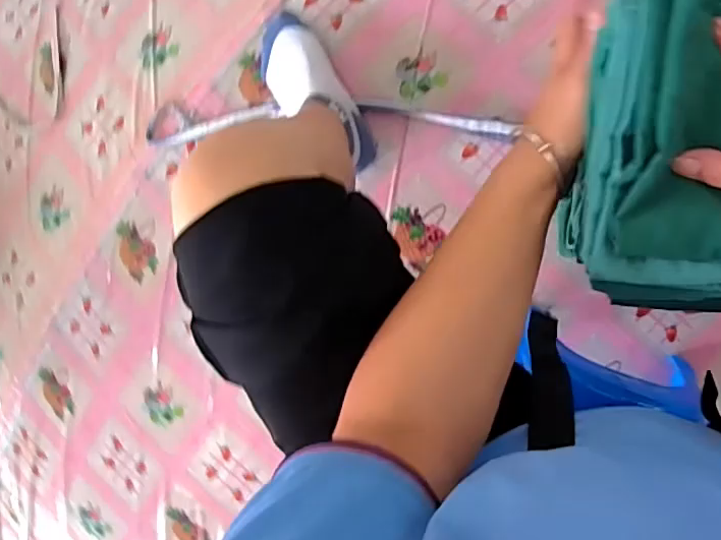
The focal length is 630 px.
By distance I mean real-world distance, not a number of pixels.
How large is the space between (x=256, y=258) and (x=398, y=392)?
0.108m

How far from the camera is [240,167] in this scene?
1.180 ft

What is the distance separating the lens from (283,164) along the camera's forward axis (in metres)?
0.377

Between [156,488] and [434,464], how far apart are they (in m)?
0.727

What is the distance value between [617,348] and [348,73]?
498 millimetres

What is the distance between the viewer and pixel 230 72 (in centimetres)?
82.5

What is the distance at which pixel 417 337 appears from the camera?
351mm

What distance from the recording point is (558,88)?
38.5cm

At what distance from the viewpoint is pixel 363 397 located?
348 mm

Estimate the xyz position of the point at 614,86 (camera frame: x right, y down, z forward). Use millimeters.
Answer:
(147, -111, 339)

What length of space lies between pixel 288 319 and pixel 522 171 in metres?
0.167

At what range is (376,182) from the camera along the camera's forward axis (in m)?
0.790

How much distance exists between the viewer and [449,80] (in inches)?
29.94

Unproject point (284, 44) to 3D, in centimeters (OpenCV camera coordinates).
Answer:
(-11.1, -27.4, 75.4)

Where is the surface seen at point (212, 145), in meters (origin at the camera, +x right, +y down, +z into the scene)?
(-0.095, -0.073, 0.376)

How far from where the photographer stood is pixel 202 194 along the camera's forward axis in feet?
1.181
